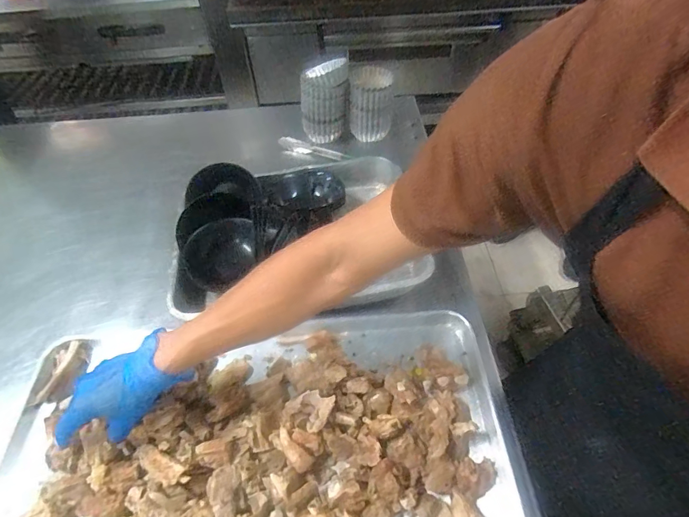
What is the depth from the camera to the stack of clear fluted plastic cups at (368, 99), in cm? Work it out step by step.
Edge pixels: (371, 64), (371, 142)
Actual size across the line of sight ≈ 18.0 cm
Apparent size = 142 − 64 = 78 px
Focal length ≈ 430 px
Distance = focal length × actual size ÷ apparent size = 430 × 18.0 ÷ 78 = 99.2 cm
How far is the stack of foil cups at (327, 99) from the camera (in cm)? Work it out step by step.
Edge pixels: (324, 58), (324, 144)
Actual size across the line of sight ≈ 19.6 cm
Apparent size = 144 − 58 = 86 px
Distance = focal length × actual size ÷ apparent size = 430 × 19.6 ÷ 86 = 98.0 cm
